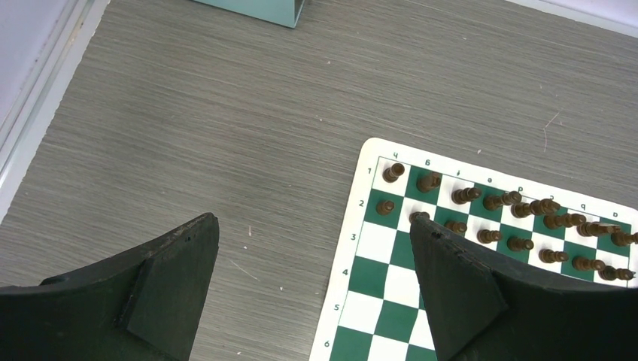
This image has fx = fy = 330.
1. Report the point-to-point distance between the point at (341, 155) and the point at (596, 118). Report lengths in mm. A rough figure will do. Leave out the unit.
313
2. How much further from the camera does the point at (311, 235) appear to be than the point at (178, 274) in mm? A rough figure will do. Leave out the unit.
236
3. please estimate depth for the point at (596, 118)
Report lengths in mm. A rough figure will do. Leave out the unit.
386
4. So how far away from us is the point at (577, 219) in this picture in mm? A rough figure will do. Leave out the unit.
335
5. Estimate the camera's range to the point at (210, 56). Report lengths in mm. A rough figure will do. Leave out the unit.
373
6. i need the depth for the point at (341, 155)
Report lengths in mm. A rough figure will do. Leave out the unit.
360
